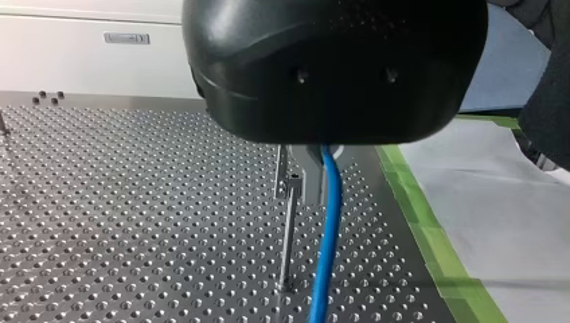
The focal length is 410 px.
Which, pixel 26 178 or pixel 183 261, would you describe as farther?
pixel 26 178

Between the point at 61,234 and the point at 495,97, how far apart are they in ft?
2.708

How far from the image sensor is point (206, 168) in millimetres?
559

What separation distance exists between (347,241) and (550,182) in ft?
1.307

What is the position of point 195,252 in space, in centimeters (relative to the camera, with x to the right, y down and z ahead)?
(-9.6, 8.0, 41.9)

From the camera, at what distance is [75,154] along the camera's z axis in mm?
561

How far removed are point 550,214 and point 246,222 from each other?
0.410 m

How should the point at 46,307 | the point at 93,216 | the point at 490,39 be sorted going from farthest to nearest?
1. the point at 490,39
2. the point at 93,216
3. the point at 46,307

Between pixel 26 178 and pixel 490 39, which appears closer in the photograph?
pixel 26 178

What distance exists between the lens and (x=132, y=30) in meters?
1.117

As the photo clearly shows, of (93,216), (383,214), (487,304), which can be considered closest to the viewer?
(487,304)

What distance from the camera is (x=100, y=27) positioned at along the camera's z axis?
1.100 meters

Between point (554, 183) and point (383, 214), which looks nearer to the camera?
point (383, 214)

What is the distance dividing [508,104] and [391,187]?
45.0cm

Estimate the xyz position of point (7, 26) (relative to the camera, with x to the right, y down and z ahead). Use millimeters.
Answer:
(-732, -384, 1055)

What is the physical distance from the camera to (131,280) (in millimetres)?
381

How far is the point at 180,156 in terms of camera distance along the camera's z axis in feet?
1.902

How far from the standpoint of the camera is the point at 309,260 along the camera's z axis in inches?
16.76

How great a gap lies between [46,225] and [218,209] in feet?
0.592

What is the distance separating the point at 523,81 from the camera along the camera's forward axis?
0.887 metres

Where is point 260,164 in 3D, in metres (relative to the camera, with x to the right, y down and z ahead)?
(-0.042, -0.013, 0.582)

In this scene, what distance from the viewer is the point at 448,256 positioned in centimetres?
44.9

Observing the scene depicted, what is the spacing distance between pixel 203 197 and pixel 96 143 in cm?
20.7
